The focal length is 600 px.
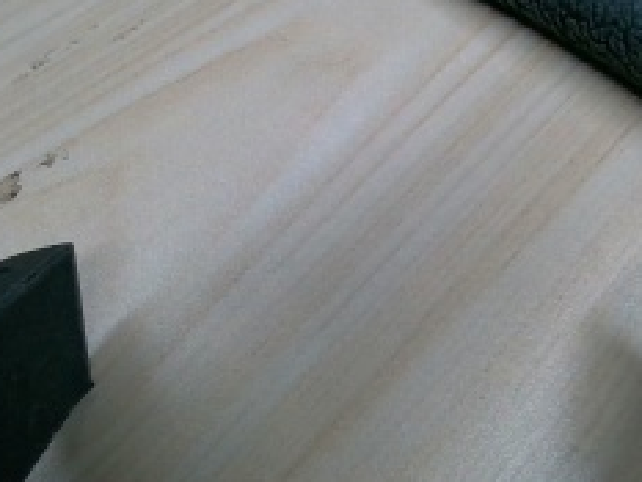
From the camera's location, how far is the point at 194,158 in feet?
0.380

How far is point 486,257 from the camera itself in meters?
0.107

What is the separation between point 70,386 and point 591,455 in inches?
3.10

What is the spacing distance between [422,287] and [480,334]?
12mm

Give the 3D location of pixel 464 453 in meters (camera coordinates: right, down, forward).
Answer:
(0.022, 0.033, 0.093)

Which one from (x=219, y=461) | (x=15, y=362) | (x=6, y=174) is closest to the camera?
(x=15, y=362)

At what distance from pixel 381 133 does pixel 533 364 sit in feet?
0.169

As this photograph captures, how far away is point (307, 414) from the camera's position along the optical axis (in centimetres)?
9.6

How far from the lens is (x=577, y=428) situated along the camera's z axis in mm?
94

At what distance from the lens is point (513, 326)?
0.102 meters

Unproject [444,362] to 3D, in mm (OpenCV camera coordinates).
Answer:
(20, 20, 99)

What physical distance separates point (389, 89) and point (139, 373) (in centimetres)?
7.3

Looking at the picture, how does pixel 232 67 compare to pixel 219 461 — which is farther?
pixel 232 67

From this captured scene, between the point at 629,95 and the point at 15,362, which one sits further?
the point at 629,95

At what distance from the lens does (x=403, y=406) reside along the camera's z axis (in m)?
0.096

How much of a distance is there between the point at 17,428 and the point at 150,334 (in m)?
0.032

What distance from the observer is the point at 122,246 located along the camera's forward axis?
10.8 cm

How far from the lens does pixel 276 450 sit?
9.3 cm

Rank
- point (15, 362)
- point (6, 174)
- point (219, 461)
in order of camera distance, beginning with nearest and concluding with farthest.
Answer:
1. point (15, 362)
2. point (219, 461)
3. point (6, 174)

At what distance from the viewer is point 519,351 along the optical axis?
10.0cm

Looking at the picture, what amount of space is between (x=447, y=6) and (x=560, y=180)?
0.049m

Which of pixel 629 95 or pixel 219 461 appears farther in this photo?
pixel 629 95

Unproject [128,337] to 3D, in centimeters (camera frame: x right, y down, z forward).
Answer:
(-3.2, 1.6, 10.1)
